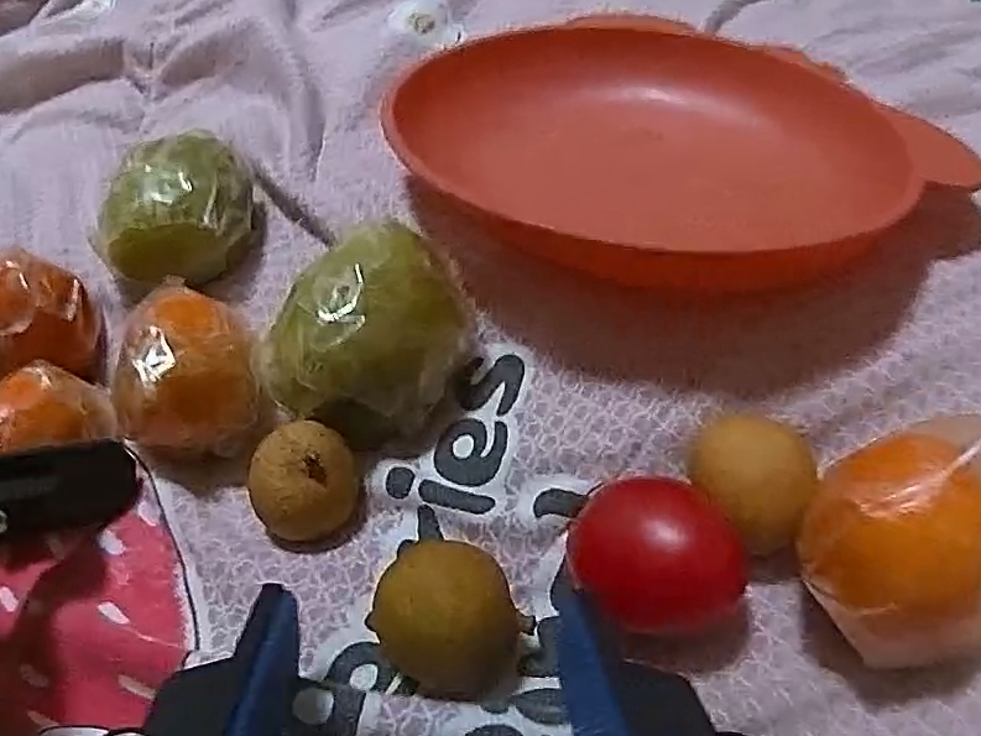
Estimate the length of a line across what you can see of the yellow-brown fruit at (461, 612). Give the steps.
Real span ≈ 2.5 cm
Endpoints: (380, 650), (511, 590)
Span in pixels = √((511 − 380)² + (650 − 590)²) = 144 px
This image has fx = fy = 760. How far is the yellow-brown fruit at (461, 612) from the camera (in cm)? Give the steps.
Depth = focal length × real span ÷ span in pixels = 760 × 2.5 ÷ 144 = 13.2 cm
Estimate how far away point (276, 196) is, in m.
0.223
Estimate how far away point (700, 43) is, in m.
0.221
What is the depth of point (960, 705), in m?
0.099
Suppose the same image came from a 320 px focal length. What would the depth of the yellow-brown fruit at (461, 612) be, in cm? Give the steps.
Depth = focal length × real span ÷ span in pixels = 320 × 2.5 ÷ 144 = 5.6 cm
